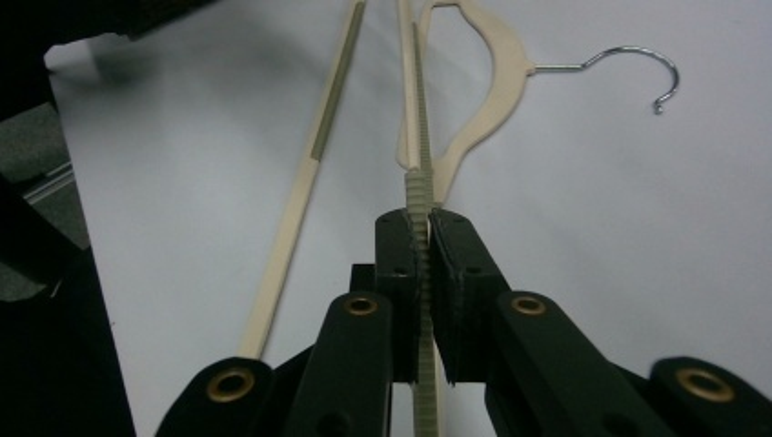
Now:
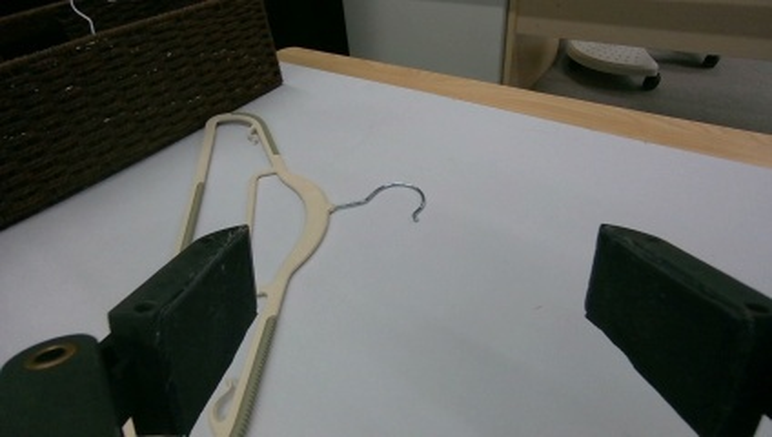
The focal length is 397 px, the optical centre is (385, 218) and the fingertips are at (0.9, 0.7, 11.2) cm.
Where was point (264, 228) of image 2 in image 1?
[437, 80]
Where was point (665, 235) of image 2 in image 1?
out of view
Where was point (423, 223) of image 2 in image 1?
[668, 117]
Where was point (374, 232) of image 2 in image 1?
[589, 115]
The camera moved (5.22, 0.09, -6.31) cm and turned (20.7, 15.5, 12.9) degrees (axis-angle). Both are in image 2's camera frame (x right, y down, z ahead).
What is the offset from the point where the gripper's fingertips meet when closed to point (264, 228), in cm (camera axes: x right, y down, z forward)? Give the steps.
Match in image 1: (437, 80)
Lens distortion: small
Without the rotation = (437, 80) rotated by (-20.7, -15.5, -12.9) degrees = (314, 232)
Shift in x = 314 - 264 = 50 px
Pixels from centre = 314 - 385 = -71 px
Depth = (focal length · move right - pixels from centre · move ahead) / shift = (397 · 5.22 - (-71) · (-6.31)) / 50 = (2072.34 - 448.01) / 50 = 1624.33 / 50 = 32.5 cm
Right of the camera = (x - centre x) · depth / focal length = (264 - 385) · 32.5 / 397 = -9.9 cm
Down from the camera = (y - centre y) · depth / focal length = (228 - 218) · 32.5 / 397 = 0.8 cm
Offset = (right, down, depth) - fingertips = (-9.9, 0.8, 32.5) - (0.9, 0.7, 11.2) = (-10.8, 0.1, 21.3) cm
If I closed now, would that point be between the fingertips? no
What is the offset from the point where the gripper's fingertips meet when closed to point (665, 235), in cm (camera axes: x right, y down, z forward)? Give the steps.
Match in image 1: out of view, so can't triangulate
Estimated depth ≈ 27.6 cm
Right of the camera ≈ 19.7 cm
Down from the camera ≈ 1.2 cm
Offset = (right, down, depth) - fingertips = (19.7, 1.2, 27.6) - (0.9, 0.7, 11.2) = (18.8, 0.5, 16.4) cm
If I closed now, would that point be between the fingertips? no
